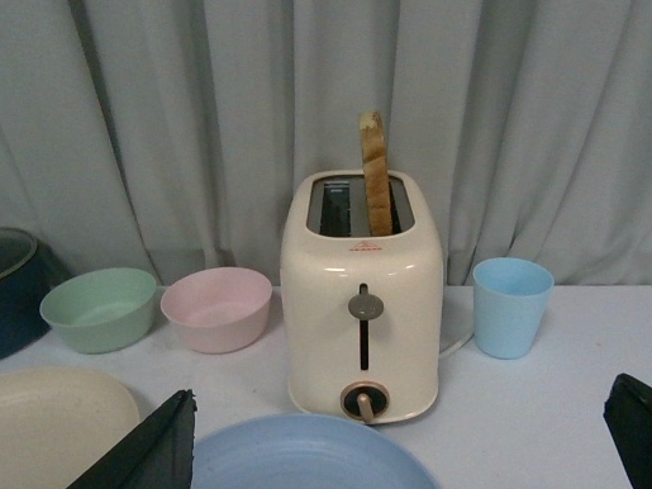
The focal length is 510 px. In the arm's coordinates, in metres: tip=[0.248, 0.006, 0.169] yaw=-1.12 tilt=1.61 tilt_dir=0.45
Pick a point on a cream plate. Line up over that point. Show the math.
Cream plate: at (24, 446)
Where the gripper would land: below the picture
Offset right in the picture ≈ -0.282 m
Offset up in the picture ≈ 0.227 m
Picture right, in the arm's axes = (cos(yaw), sin(yaw)) = (cos(-1.12), sin(-1.12)) = (0.436, -0.900)
Picture up, in the arm's axes = (-sin(yaw), cos(yaw)) = (0.900, 0.436)
Move = offset right × picture right + offset up × picture up = -0.282 × (0.436, -0.900) + 0.227 × (0.900, 0.436) = (0.081, 0.353) m
Goal = tip + move = (0.248, 0.006) + (0.081, 0.353) = (0.329, 0.359) m
Distance to move = √(0.081² + 0.353²) = 0.362 m
Lined up already (within 0.02 m)? 0.362 ≥ 0.02, so no
